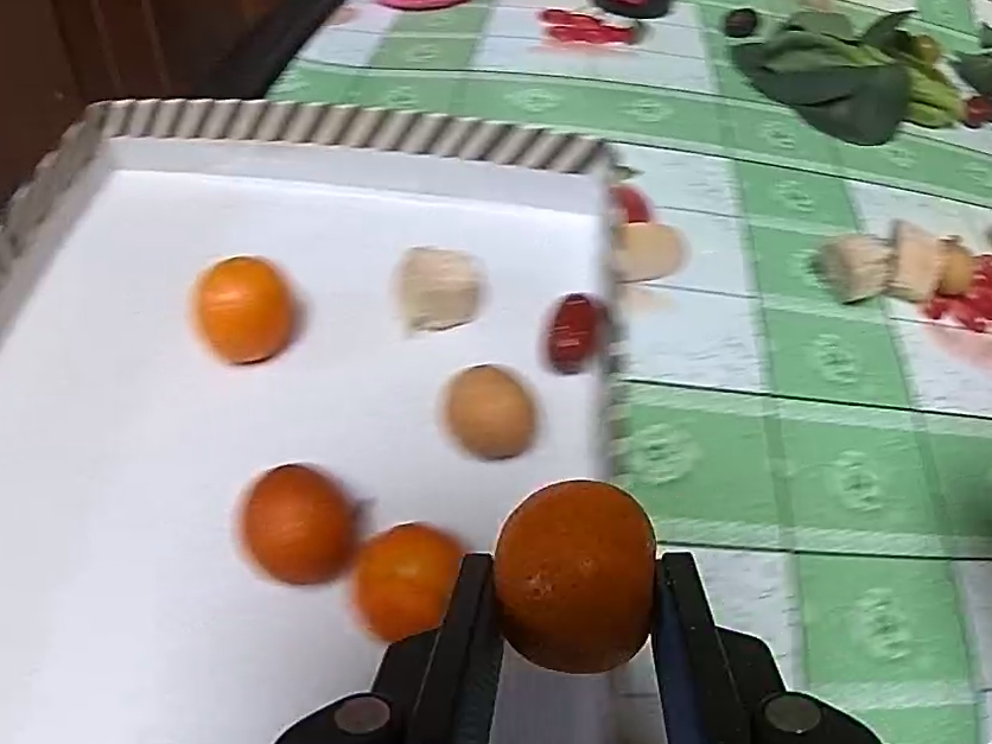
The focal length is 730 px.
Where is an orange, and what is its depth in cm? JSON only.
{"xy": [573, 564], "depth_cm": 10.4}
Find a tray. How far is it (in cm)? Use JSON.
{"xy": [32, 596], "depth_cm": 16.1}
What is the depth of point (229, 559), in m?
0.18
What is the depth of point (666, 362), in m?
0.25
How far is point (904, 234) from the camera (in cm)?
27.1
